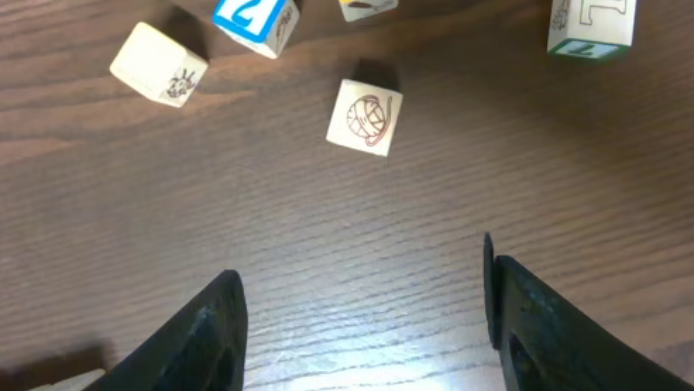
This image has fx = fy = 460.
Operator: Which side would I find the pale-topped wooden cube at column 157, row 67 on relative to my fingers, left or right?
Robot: Left, I think.
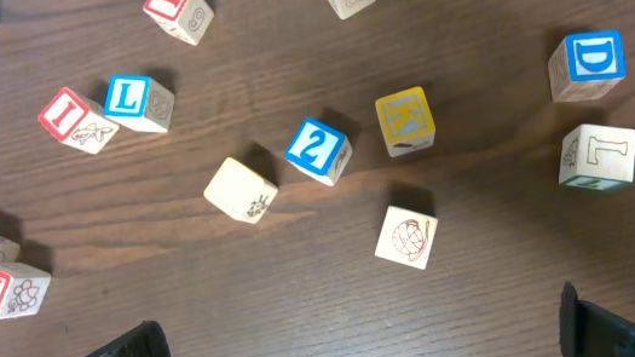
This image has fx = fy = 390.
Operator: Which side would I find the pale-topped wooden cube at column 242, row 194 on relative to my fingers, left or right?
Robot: Left, I think.
